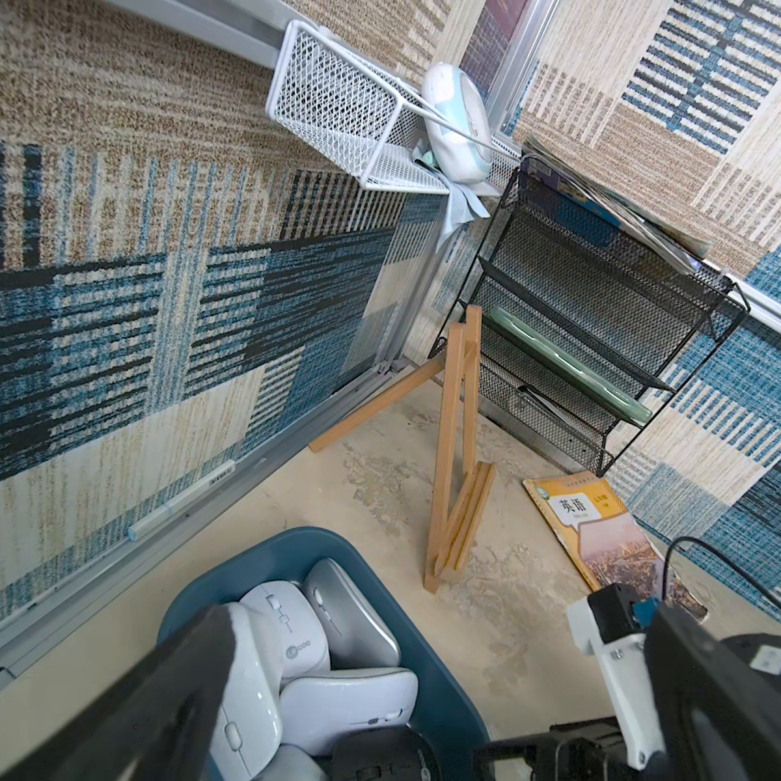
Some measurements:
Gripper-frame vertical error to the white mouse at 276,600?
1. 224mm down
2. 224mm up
1.
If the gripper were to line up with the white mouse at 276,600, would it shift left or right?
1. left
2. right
1.
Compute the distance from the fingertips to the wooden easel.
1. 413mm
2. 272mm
1.
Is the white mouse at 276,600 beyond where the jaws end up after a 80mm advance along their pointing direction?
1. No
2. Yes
2.
